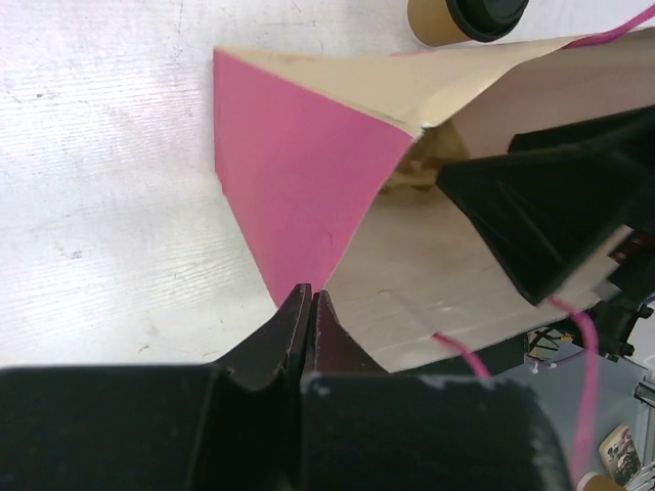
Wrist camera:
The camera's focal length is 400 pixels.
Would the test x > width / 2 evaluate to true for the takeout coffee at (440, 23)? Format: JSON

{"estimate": "yes"}

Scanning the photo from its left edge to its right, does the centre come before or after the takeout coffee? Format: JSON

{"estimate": "before"}

